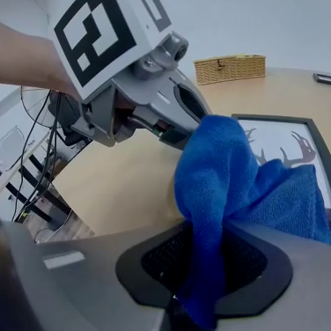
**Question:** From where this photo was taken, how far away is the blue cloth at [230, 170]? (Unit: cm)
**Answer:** Around 9.8 centimetres.

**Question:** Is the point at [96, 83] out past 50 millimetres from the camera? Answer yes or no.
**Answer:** Yes

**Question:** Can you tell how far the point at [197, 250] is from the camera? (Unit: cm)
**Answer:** That's 9.5 centimetres.

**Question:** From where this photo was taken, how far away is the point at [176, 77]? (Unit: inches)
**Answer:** About 5.1 inches.

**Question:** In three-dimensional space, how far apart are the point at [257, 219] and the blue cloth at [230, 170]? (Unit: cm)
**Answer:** It comes to 5.0 centimetres.

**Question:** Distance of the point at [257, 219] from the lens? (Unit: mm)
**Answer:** Its depth is about 90 millimetres.

